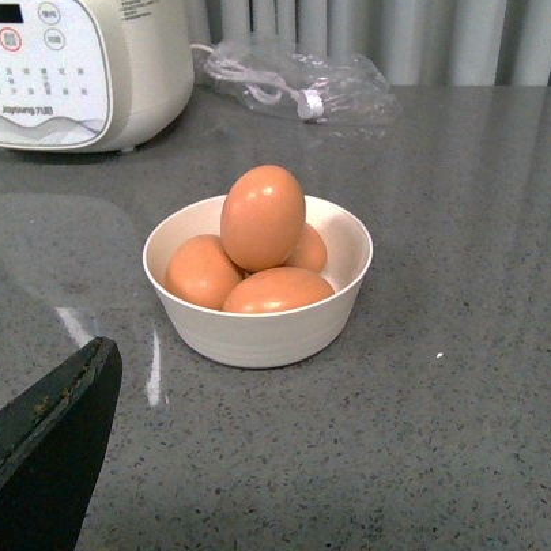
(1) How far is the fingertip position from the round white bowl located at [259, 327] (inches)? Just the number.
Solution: 5.4
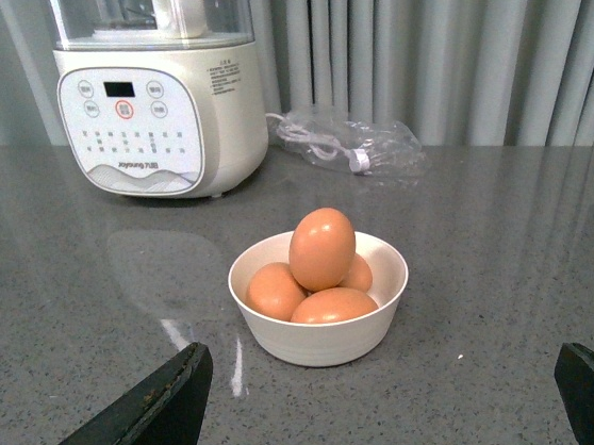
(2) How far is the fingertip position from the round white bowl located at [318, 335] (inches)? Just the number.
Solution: 5.4
